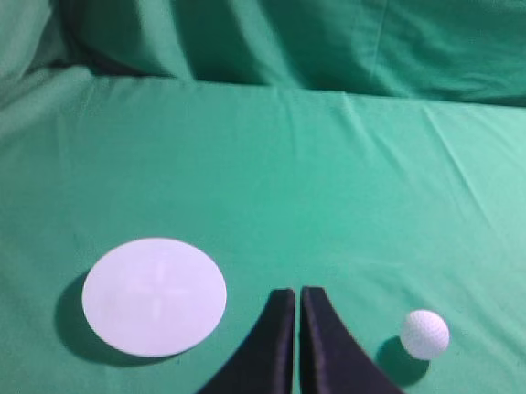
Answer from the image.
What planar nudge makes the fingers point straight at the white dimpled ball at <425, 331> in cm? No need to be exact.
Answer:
right: 10 cm and down: 15 cm
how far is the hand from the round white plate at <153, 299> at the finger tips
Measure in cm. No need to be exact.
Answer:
30 cm
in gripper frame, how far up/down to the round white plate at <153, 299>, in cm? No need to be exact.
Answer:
down: 14 cm
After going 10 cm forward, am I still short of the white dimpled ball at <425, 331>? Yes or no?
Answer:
yes
